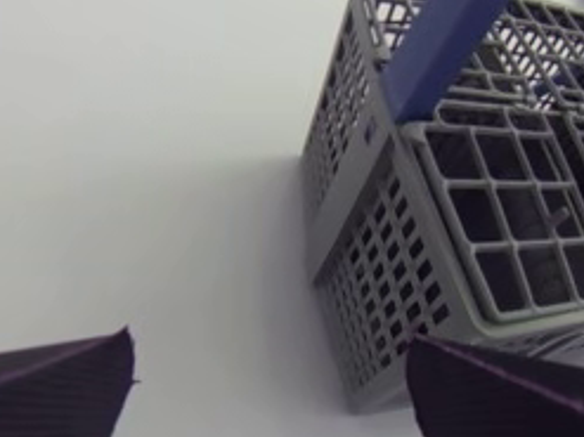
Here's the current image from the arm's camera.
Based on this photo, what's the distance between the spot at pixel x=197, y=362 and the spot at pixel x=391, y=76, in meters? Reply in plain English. The segment joining the spot at pixel x=197, y=362 and the spot at pixel x=391, y=76 has a length of 0.144 m.
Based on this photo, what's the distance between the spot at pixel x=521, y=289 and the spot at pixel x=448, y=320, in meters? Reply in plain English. The segment joining the spot at pixel x=521, y=289 and the spot at pixel x=448, y=320 has a length of 0.020 m.
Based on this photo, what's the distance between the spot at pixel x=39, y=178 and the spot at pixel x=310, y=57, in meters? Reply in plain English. The segment joining the spot at pixel x=39, y=178 and the spot at pixel x=310, y=57 has a length of 0.184 m.
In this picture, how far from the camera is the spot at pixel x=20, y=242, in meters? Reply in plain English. From the lens, the spot at pixel x=20, y=242 is about 0.233 m away.
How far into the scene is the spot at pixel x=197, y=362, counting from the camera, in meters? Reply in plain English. The picture puts the spot at pixel x=197, y=362 at a depth of 0.223 m.
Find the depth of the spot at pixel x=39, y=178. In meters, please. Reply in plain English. In this image, the depth of the spot at pixel x=39, y=178 is roughly 0.253 m.
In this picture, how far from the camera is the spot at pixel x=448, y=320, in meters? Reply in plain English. The distance from the camera to the spot at pixel x=448, y=320 is 0.130 m.
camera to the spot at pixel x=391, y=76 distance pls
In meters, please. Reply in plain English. The z-distance from the camera to the spot at pixel x=391, y=76 is 0.154 m.
